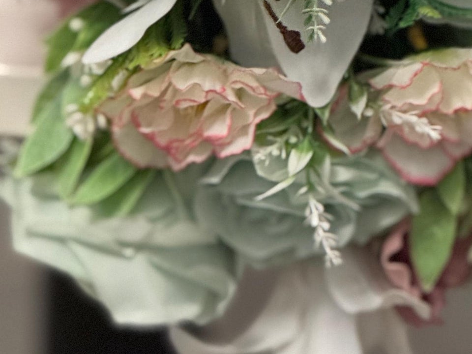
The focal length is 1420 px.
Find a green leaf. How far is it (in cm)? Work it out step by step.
Pixel: (431, 239)
Edges: (427, 291), (435, 192)
Size in pixels = sqrt((435 - 427)^2 + (291 - 192)^2) = 99 px
True size ≈ 4.1 cm
Distance = focal length * true size / size in pixels = 1420 * 4.1 / 99 = 58.8 cm
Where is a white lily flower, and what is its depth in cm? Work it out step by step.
Pixel: (325, 339)
Edges: (180, 353), (427, 311)
Size in pixels = sqrt((427 - 180)^2 + (353 - 311)^2) = 251 px
True size ≈ 10.6 cm
Distance = focal length * true size / size in pixels = 1420 * 10.6 / 251 = 60.0 cm
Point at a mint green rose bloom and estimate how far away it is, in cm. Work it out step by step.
Pixel: (286, 210)
Edges: (199, 217), (415, 198)
Size in pixels = sqrt((415 - 199)^2 + (217 - 198)^2) = 217 px
True size ≈ 8.6 cm
Distance = focal length * true size / size in pixels = 1420 * 8.6 / 217 = 56.3 cm
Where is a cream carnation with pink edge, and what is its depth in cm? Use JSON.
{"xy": [435, 108], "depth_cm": 52.1}
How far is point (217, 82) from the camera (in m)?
0.500
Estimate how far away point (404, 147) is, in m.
0.547
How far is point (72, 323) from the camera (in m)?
0.710
